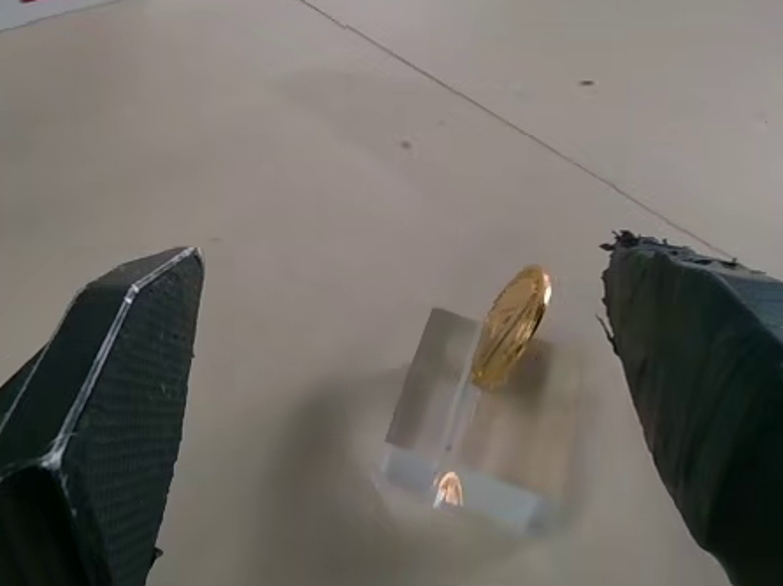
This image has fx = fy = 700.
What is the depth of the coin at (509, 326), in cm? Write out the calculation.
Real size ≈ 2.6 cm
Edges: (479, 387), (539, 268)
Size in the image = √((539 - 479)² + (387 - 268)²) = 133 px
Depth = focal length · real size / size in the image = 700 · 2.6 / 133 = 13.7 cm
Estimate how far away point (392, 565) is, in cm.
11.3
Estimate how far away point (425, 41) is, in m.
0.228
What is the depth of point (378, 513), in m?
0.119
